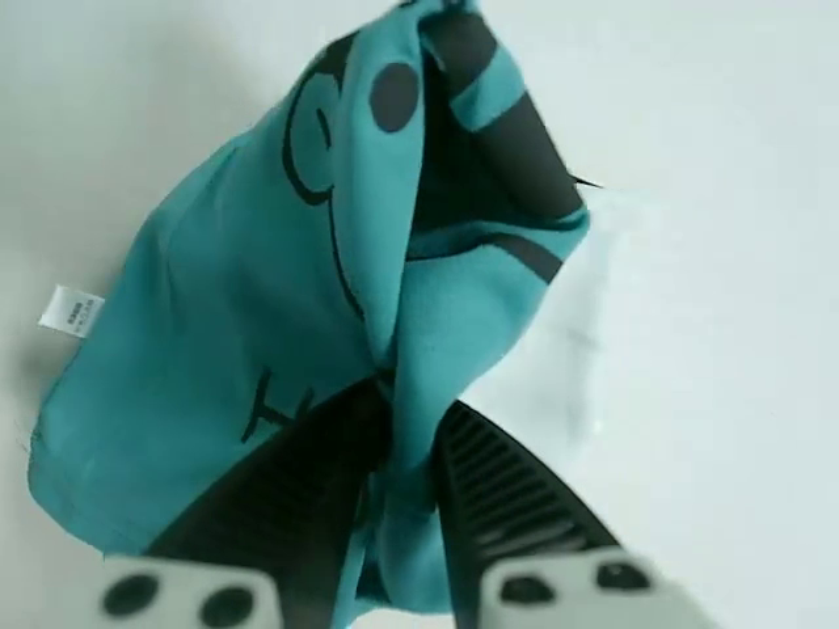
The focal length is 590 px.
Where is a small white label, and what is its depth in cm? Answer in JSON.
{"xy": [72, 312], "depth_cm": 22.5}
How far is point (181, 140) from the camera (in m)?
0.234
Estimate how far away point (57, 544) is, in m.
0.224
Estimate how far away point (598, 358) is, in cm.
23.1
